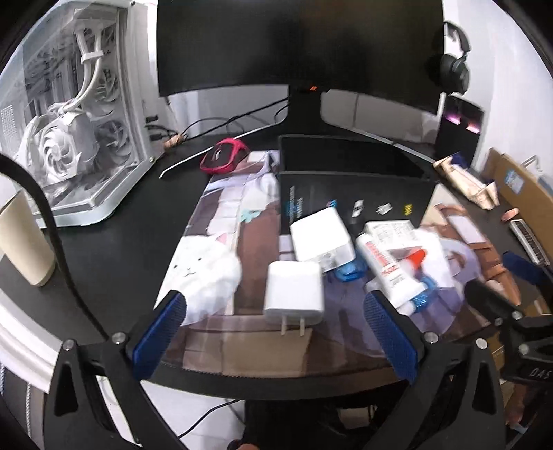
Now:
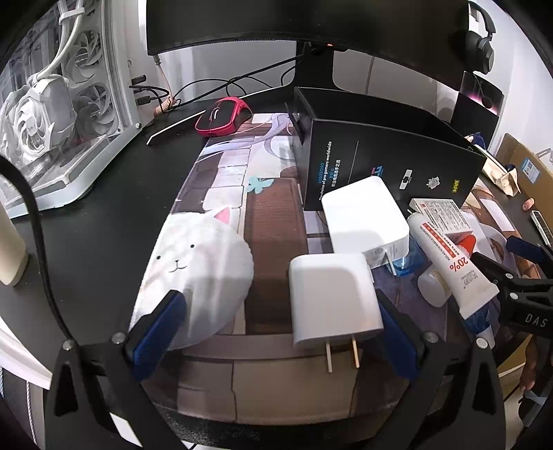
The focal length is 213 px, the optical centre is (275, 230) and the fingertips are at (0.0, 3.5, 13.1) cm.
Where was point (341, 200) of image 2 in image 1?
[304, 227]
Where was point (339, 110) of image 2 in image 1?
[310, 156]
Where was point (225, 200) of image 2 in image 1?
[224, 227]
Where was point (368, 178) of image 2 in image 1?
[325, 210]
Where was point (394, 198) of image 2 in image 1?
[346, 223]
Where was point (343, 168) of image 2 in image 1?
[305, 203]
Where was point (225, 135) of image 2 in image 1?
[225, 173]
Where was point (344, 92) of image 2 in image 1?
[318, 138]
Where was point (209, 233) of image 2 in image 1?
[211, 250]
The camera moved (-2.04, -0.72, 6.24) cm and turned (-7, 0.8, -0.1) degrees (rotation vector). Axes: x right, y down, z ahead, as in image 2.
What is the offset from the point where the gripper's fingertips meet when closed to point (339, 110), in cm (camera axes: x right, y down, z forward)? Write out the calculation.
Match in image 1: (310, 156)
Lens distortion: too large to triangulate
Estimated depth ~ 20.7 cm
Right of the camera ~ 7.4 cm
Down from the camera ~ -13.7 cm
From the fingertips = (right, down, depth) - fingertips = (7.4, -13.7, 20.7) - (0.0, 3.5, 13.1) = (7.4, -17.2, 7.6) cm
Would the fingertips close on that exact spot? no
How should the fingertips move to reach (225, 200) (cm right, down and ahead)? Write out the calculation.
Match in image 1: (224, 227)
Lens distortion: small
Without the rotation = (224, 227) rotated by (7, -0.8, 0.1) degrees = (220, 201)
Parallax in x = 220 - 225 = -5 px, too small to triangulate
Estimated depth ~ 17.3 cm
Right of the camera = (x - centre x) * depth / focal length = (225 - 275) * 17.3 / 213 = -4.1 cm
Down from the camera = (y - centre y) * depth / focal length = (200 - 230) * 17.3 / 213 = -2.4 cm
From the fingertips = (right, down, depth) - fingertips = (-4.1, -2.4, 17.3) - (0.0, 3.5, 13.1) = (-4.1, -5.9, 4.2) cm
Would the fingertips close on that exact spot? no
